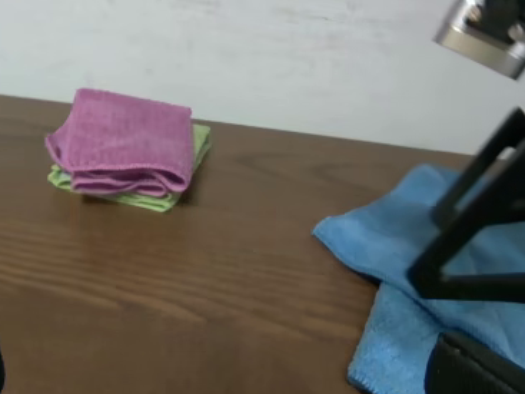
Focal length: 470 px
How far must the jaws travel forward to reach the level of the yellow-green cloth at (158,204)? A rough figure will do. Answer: 32 cm along the approach axis.
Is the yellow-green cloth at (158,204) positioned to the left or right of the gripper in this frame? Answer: From what I can see, left.
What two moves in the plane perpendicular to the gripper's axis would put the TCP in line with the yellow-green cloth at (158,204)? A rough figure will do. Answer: It's 5 cm left and 13 cm down in the gripper's frame.
